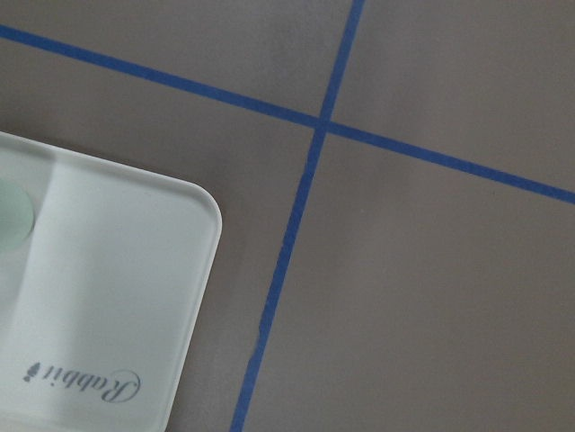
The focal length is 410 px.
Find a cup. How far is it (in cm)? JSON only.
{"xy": [11, 217], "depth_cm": 32.6}
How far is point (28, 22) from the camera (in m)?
0.334
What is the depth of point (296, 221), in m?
0.349
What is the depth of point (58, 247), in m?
0.329
